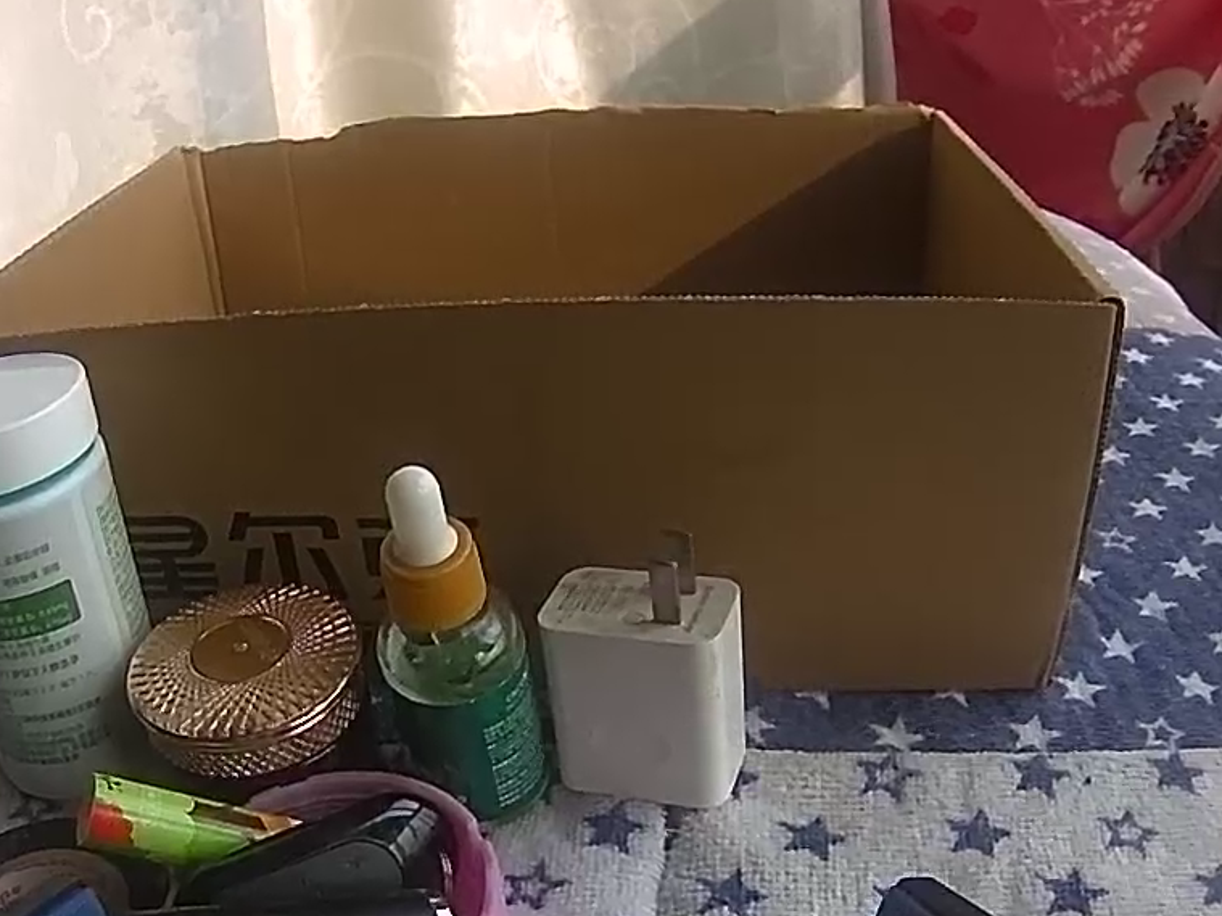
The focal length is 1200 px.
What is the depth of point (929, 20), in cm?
135.0
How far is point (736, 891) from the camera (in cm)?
21.5
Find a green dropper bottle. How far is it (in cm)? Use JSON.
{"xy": [461, 673], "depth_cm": 21.5}
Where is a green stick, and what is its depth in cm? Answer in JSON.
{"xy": [168, 829], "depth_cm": 20.7}
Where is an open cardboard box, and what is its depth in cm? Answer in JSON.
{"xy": [667, 488], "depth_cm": 23.9}
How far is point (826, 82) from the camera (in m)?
1.182
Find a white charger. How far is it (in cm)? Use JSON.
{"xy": [646, 689], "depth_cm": 21.8}
